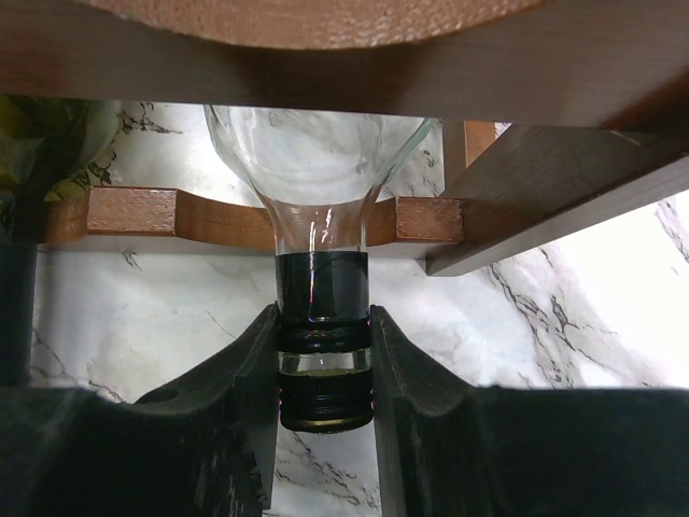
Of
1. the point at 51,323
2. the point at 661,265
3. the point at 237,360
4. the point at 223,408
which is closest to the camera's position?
the point at 223,408

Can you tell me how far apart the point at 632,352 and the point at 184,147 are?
21.4cm

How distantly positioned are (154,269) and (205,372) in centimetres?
9.1

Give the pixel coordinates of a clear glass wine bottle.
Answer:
[321,162]

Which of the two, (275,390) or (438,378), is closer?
(438,378)

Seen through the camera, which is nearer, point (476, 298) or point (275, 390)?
point (275, 390)

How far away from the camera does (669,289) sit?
0.19 metres

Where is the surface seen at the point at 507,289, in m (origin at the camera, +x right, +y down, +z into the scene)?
(0.069, 0.012, 0.183)

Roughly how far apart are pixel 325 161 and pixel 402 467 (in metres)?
0.09

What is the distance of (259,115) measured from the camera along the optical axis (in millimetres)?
122

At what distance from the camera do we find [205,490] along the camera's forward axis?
6.5 cm

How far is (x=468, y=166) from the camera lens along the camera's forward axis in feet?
0.43

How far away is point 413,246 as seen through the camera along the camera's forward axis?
145 millimetres

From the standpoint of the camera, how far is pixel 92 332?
0.16 m

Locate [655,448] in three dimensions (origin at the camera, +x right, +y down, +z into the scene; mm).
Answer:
(22, 14, 30)

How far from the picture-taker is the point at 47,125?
4.91 inches

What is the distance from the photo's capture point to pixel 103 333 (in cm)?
15.9

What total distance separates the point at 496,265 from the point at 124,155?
164 millimetres
